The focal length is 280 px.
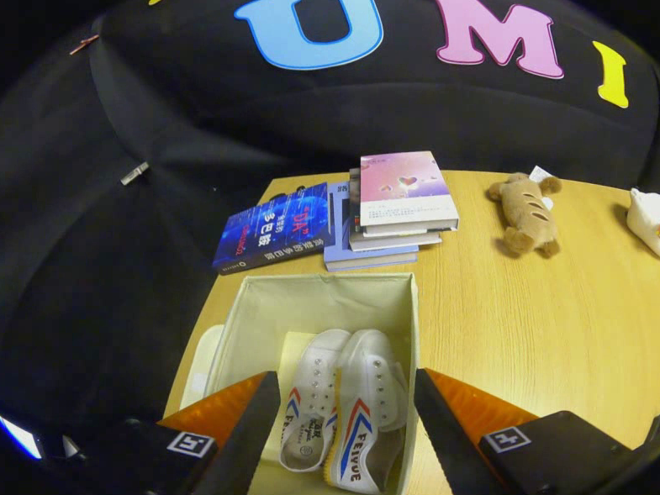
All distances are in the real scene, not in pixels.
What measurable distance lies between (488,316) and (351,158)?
0.569m

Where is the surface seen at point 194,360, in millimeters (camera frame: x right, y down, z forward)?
(-241, 218, 403)

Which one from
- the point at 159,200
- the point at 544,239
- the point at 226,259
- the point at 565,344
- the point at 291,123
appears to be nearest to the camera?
the point at 565,344

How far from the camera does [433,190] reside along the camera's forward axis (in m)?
0.451

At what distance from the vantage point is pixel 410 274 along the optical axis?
0.825 ft

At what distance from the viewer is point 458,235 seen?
1.591 ft

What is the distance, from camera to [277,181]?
2.580 feet

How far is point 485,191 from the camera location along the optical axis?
559 millimetres

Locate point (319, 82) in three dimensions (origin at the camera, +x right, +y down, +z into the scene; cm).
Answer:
(-3.2, -44.9, 54.3)

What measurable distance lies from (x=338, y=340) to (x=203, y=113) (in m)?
0.754

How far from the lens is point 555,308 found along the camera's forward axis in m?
0.327

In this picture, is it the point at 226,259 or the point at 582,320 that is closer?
the point at 582,320

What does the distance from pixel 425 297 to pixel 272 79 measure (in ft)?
2.133

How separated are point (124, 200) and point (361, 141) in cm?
72.5

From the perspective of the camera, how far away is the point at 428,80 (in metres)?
0.489

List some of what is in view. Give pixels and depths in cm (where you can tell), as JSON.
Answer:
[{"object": "blue book", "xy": [274, 227], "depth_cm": 52.8}, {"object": "brown plush toy", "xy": [529, 213], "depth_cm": 40.4}, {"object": "open beige fabric storage box", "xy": [316, 297], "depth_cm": 31.0}, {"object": "white plush toy", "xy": [652, 221]}]

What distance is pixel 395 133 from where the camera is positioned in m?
0.629

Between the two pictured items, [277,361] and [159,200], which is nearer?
[277,361]
